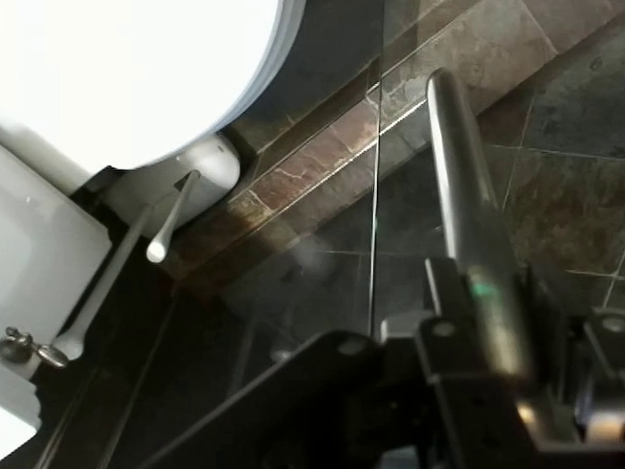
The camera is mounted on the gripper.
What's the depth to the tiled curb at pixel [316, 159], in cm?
123.2 centimeters
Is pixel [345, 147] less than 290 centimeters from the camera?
yes
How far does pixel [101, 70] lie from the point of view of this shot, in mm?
947 millimeters
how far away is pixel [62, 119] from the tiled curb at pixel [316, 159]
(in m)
0.439 meters
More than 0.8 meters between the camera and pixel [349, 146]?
yes
